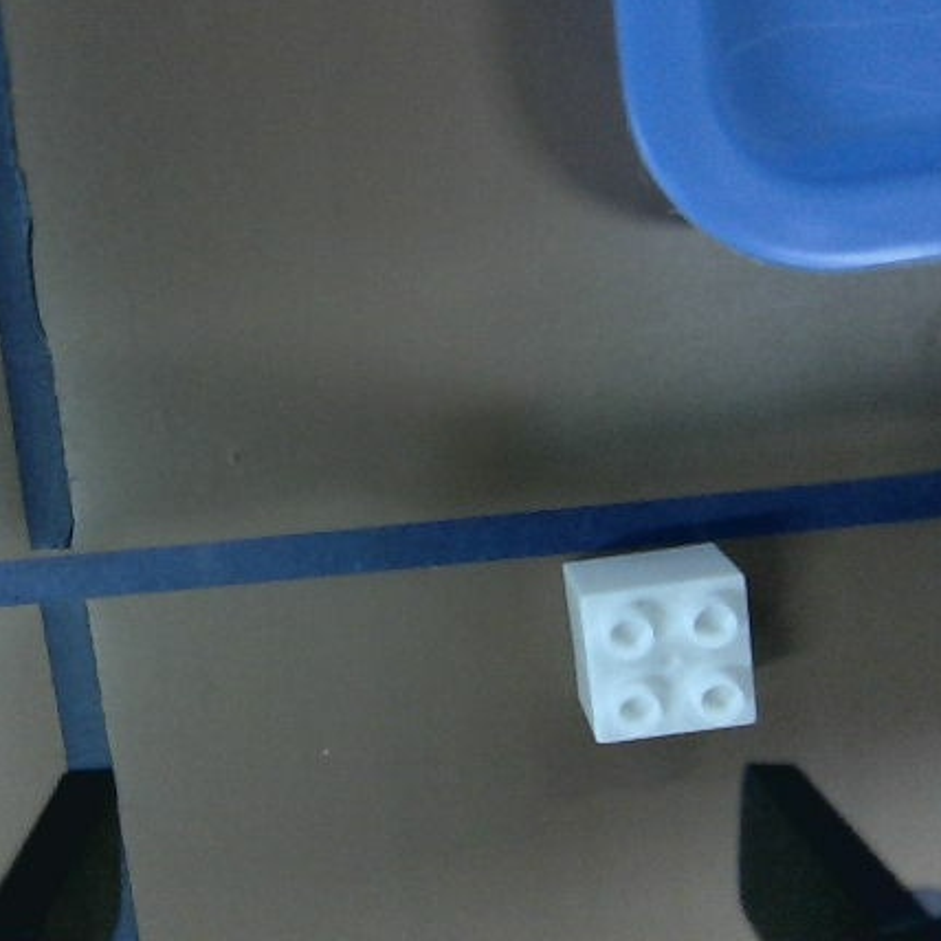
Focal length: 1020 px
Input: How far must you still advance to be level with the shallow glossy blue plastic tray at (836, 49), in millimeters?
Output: 42 millimeters
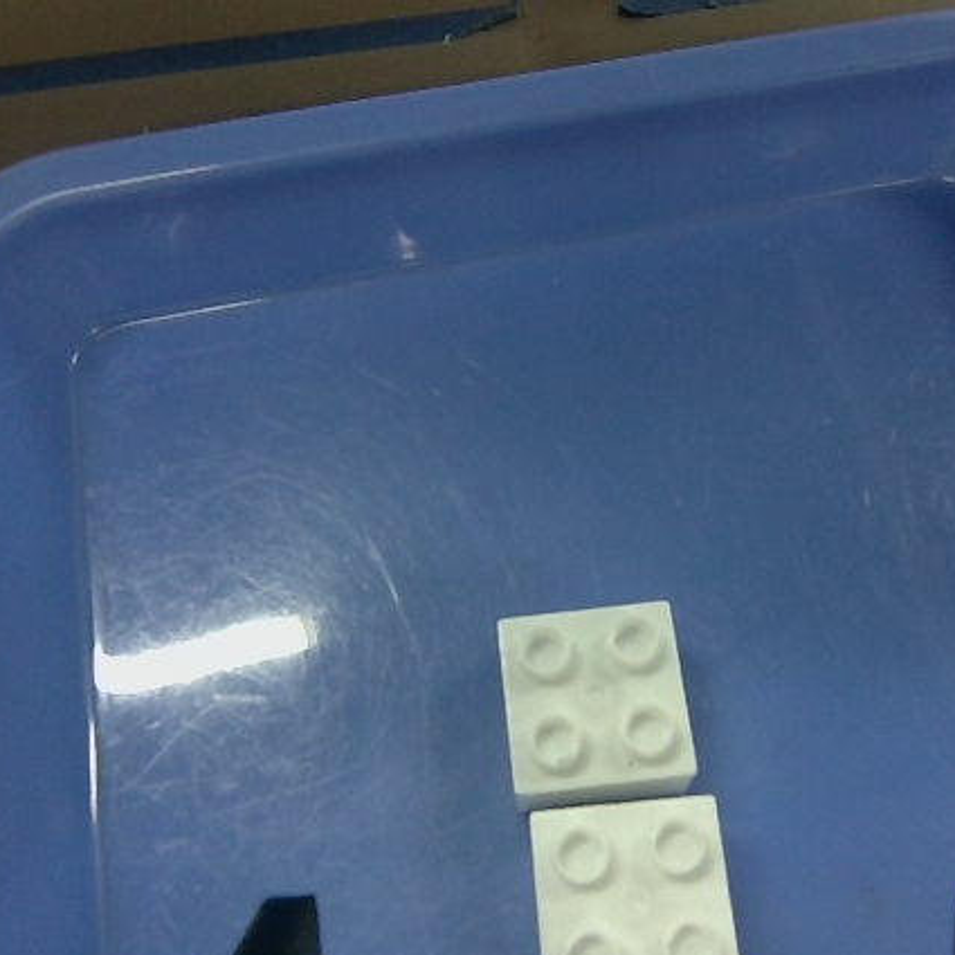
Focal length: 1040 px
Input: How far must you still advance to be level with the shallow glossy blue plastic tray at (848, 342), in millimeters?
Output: 84 millimeters
